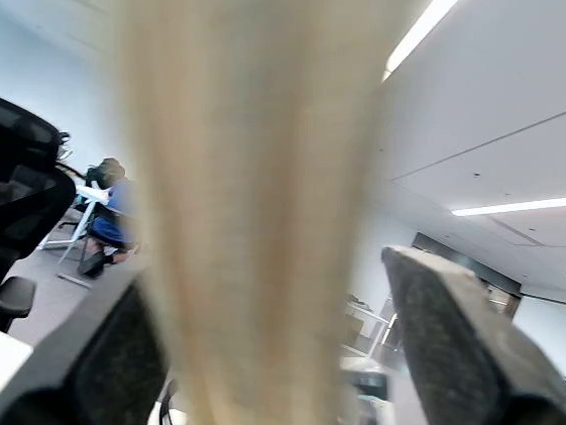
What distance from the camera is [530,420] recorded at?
0.147ft

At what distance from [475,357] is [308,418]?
4.5cm

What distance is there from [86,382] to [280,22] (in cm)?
7.1

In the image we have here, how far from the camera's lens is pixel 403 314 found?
8.0 cm

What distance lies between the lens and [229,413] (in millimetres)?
74

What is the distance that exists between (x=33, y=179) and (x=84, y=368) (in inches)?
47.08

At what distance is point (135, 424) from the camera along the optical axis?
66 mm

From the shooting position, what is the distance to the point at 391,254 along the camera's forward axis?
8.9cm

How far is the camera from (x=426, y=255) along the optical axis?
7.9 centimetres

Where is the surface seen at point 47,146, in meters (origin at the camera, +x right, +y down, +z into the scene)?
(-0.741, -0.206, 0.968)

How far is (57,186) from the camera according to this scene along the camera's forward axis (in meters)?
1.01

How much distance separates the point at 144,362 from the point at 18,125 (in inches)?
46.58

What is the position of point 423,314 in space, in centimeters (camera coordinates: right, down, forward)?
(3.3, 2.4, 7.1)

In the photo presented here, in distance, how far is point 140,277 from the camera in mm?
70

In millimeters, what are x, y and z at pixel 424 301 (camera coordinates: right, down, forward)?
(33, 21, 71)

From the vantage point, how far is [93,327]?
0.189 feet

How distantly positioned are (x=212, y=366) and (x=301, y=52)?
0.228 feet

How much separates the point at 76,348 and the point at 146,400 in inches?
1.00
